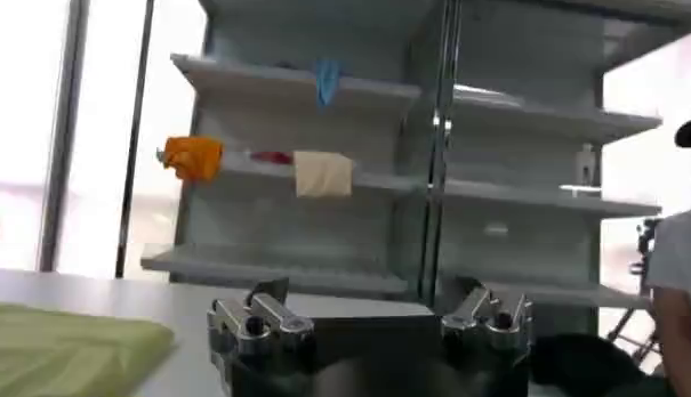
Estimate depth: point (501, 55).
5.3 ft
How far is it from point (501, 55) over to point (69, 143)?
6.8 ft
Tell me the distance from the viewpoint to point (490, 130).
5.4 ft
